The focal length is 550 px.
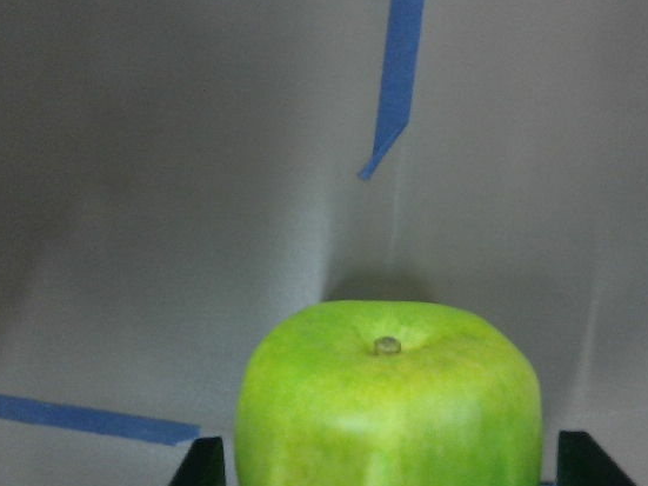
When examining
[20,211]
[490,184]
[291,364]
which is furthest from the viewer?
[20,211]

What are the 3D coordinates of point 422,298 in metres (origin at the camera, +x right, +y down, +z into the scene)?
(0.032, 0.018, 0.177)

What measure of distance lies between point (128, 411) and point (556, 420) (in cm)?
15.0

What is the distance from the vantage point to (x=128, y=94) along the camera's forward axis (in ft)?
0.595

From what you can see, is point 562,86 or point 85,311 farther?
point 85,311

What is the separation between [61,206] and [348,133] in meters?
0.102

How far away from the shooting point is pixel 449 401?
0.425 feet

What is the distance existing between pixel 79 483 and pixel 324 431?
13.4 cm

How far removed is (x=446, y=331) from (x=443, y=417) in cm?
3.2

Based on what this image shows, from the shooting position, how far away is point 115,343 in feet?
0.650

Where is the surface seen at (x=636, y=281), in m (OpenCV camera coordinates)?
(0.097, 0.012, 0.165)

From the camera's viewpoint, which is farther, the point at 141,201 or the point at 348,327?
the point at 141,201

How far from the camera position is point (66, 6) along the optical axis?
18.0cm

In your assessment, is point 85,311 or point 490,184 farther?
point 85,311

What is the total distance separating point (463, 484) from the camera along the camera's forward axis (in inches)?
5.00

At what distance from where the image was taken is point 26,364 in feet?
0.675

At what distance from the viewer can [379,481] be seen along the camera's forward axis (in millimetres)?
123

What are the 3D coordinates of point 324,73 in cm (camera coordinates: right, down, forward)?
(0.0, -5.2, 17.0)

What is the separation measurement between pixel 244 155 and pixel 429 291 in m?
0.074

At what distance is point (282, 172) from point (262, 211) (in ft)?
0.047

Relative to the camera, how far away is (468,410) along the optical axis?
13.0 cm

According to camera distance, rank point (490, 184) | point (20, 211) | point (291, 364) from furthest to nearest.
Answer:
1. point (20, 211)
2. point (490, 184)
3. point (291, 364)

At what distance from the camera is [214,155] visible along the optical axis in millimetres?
180
